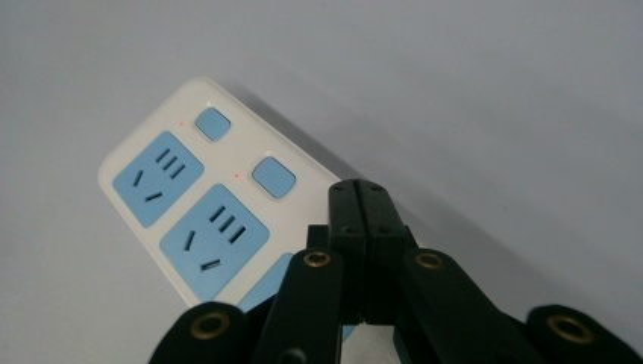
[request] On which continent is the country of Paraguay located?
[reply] Paraguay is located in South America.
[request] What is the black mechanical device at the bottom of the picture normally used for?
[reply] It is normally used for grasping and holding objects.
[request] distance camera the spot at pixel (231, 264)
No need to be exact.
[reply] 115 mm
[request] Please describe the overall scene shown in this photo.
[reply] A white power strip with blue socket panels and blue buttons lies diagonally on a plain, light grey surface. A black gripper with brass-coloured ring fittings extends from the bottom of the picture and partly covers the power strip.
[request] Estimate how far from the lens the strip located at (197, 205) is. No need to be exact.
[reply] 128 mm
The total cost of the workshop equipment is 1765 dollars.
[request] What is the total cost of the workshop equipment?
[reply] The total cost of the workshop equipment is 1765 dollars.
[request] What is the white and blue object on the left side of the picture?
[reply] A power strip
